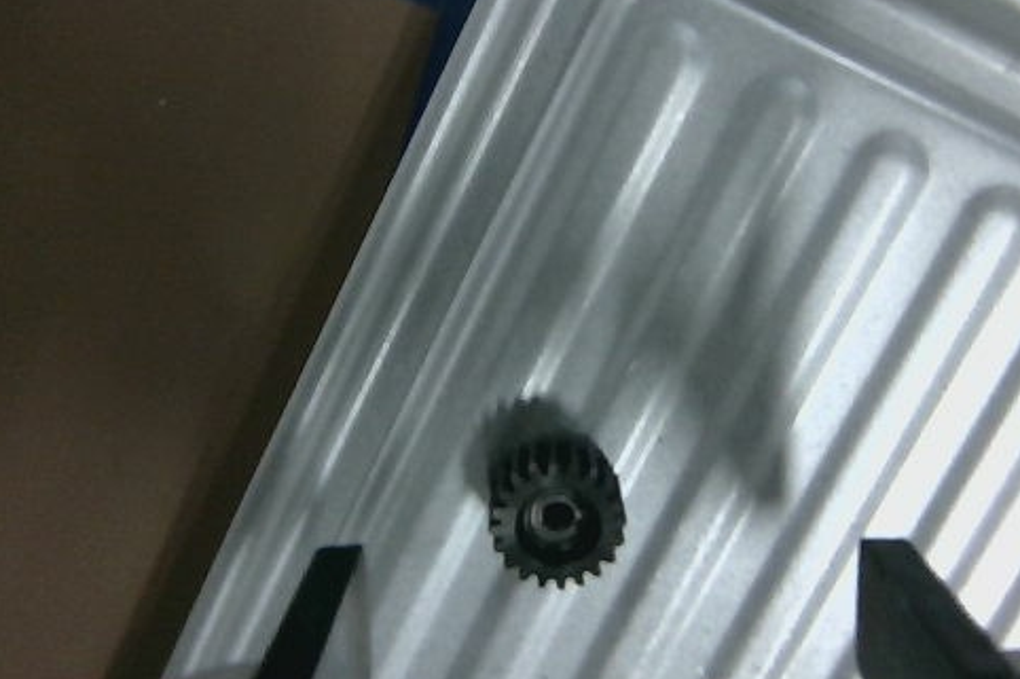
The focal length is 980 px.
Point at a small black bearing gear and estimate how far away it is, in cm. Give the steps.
Location: (557, 510)
Opposite edges: (539, 438), (570, 579)
Span in the image = √((570 − 539)² + (579 − 438)²) = 144 px
Physical span ≈ 2.3 cm
Distance = focal length × physical span ÷ span in the image = 980 × 2.3 ÷ 144 = 15.7 cm
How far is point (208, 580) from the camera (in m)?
0.169
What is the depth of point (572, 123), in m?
0.157
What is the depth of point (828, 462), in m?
0.167
